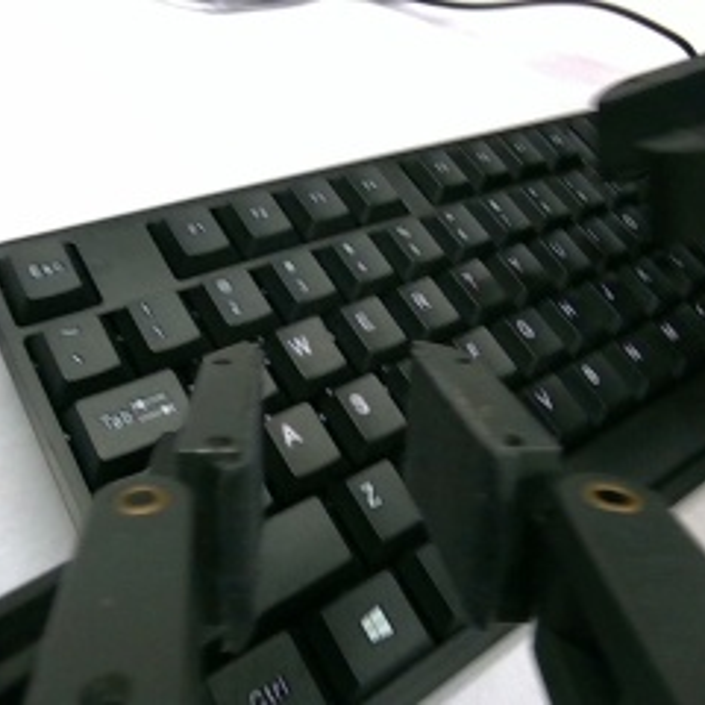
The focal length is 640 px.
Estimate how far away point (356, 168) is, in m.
0.189
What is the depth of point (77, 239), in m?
0.154
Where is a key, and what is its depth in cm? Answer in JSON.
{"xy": [368, 638], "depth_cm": 11.8}
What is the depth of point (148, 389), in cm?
13.4
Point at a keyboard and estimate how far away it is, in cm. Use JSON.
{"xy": [465, 242], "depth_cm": 18.3}
